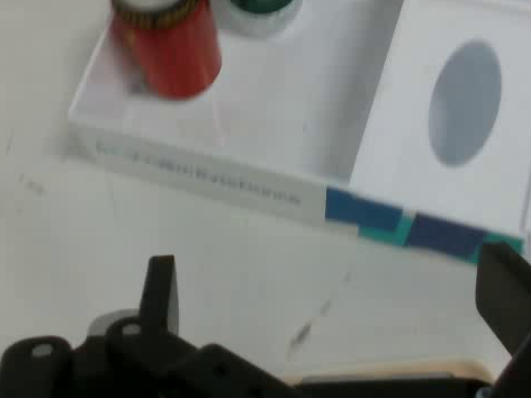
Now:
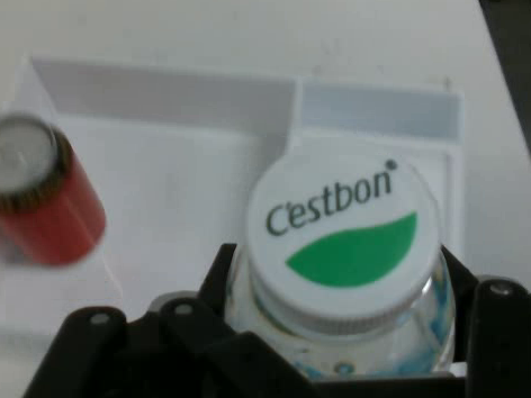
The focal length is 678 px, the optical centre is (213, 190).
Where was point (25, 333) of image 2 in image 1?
[149, 142]
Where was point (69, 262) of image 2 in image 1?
[184, 98]
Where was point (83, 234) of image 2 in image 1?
[201, 71]
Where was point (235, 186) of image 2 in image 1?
[346, 40]
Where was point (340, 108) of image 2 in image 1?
out of view
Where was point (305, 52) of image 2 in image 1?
out of view
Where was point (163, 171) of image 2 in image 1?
[279, 21]
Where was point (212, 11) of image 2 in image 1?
out of view
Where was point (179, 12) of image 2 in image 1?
out of view
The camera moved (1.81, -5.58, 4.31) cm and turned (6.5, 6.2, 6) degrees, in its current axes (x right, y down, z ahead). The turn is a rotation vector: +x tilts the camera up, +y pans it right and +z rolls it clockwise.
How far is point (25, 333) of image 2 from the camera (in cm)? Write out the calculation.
Match in image 1: (149, 142)
Lens distortion: small
Corrected for the turn = (149, 142) rotated by (-6.5, -6.2, -6) degrees = (73, 230)
Shift in y = 230 - 333 = -103 px
Pixels from centre = 230 - 190 = 40 px
Depth = (focal length * move down - pixels from centre * move ahead) / shift = (678 * (-5.58) - 40 * 4.31) / (-103) = (-3783.24 - 172.4) / (-103) = -3955.64 / (-103) = 38.4 cm
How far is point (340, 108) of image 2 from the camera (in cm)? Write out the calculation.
Match in image 1: out of view, so can't triangulate
Depth by eye: about 43.9 cm
